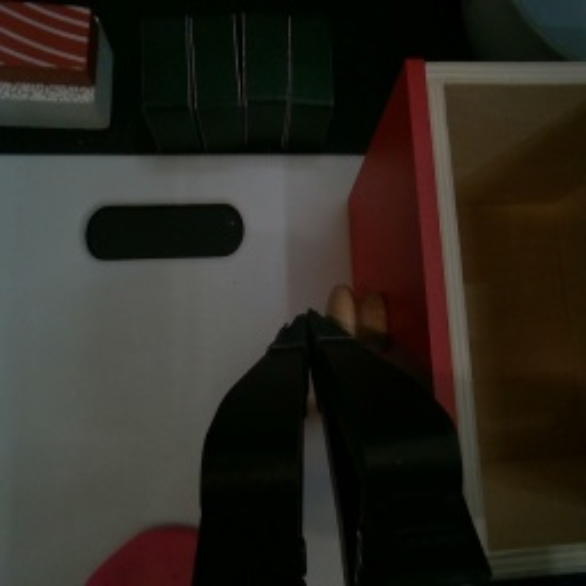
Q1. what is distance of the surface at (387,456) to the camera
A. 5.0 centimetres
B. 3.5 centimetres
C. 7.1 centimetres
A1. C.

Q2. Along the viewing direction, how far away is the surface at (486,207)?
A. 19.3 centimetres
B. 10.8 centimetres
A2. A.

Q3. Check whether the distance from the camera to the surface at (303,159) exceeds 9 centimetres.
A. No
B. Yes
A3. B.

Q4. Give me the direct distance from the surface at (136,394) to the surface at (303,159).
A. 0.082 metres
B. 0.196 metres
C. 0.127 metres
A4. C.

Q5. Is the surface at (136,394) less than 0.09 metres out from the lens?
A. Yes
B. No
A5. B.

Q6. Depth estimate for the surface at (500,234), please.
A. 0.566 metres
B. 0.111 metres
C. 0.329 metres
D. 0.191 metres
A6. D.

